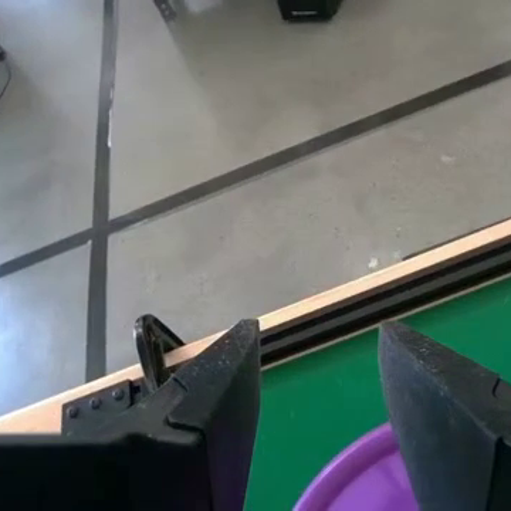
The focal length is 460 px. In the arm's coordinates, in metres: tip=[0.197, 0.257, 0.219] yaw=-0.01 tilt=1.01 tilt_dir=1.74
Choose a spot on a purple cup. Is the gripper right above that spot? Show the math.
Purple cup: at (362, 481)
Where the gripper would land: (368, 440)
Error right in the image: about -0.005 m
Error up in the image: about -0.013 m
Image right, in the arm's axes = (cos(yaw), sin(yaw)) = (cos(-0.01), sin(-0.01)) = (1.000, -0.010)
Image up, in the arm's axes = (-sin(yaw), cos(yaw)) = (0.010, 1.000)
Move = error right * image right + error up * image up = -0.005 * (1.000, -0.010) + (-0.013) * (0.010, 1.000) = (-0.005, -0.013) m
New position = tip + move = (0.197, 0.257) + (-0.005, -0.013) = (0.192, 0.244) m
Length of the move = sqrt((-0.005)^2 + (-0.013)^2) = 0.014 m
Lined up (within 0.02 m)? 0.014 < 0.02, so yes
